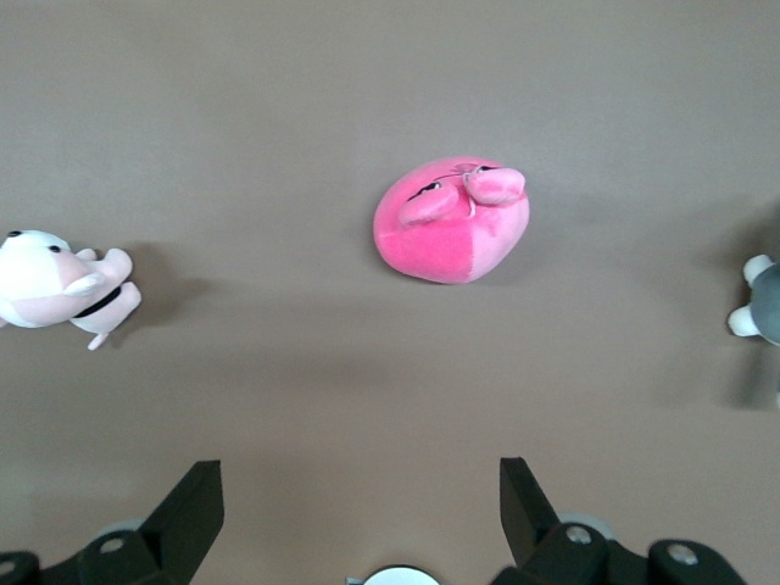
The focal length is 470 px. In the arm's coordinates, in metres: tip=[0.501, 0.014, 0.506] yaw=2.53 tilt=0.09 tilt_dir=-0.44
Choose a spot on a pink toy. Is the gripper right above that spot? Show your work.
Pink toy: pixel (451, 219)
Where the gripper would land: (414, 289)
Gap right in the image ≈ 0.045 m
Gap up in the image ≈ 0.093 m
Image right, in the arm's axes = (cos(yaw), sin(yaw)) = (cos(2.53), sin(2.53)) = (-0.819, 0.574)
Image up, in the arm's axes = (-sin(yaw), cos(yaw)) = (-0.574, -0.819)
Move = gap right × image right + gap up × image up = 0.045 × (-0.819, 0.574) + 0.093 × (-0.574, -0.819) = (-0.090, -0.050) m
Target = tip + move = (0.501, 0.014) + (-0.090, -0.050) = (0.411, -0.036) m
Length of the move = √((-0.090)² + (-0.050)²) = 0.103 m
Lined up (within 0.02 m)? 0.103 ≥ 0.02, so no
